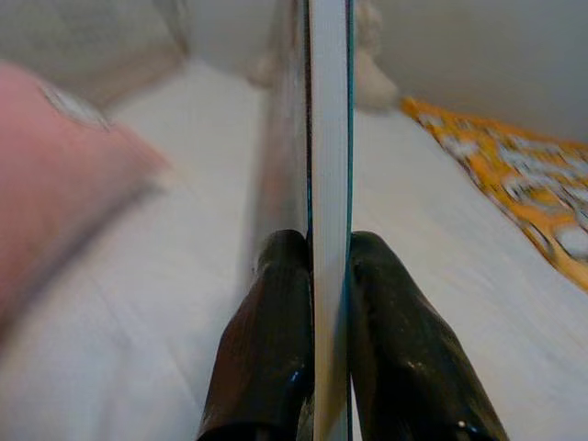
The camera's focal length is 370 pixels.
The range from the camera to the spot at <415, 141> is 39 inches.
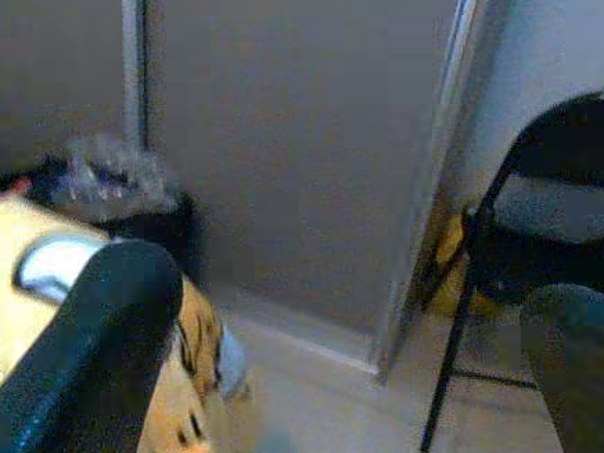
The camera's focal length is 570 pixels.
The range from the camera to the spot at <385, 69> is 36 inches.
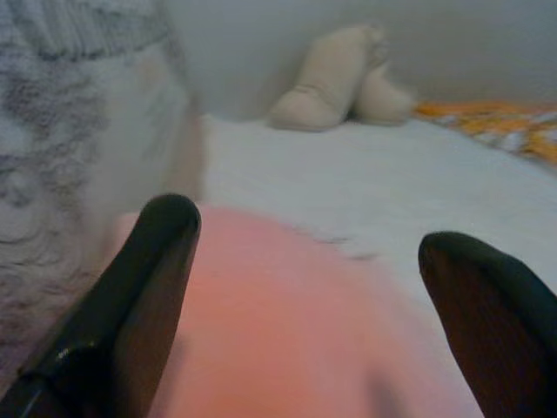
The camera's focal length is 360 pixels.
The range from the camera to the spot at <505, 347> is 3 inches.
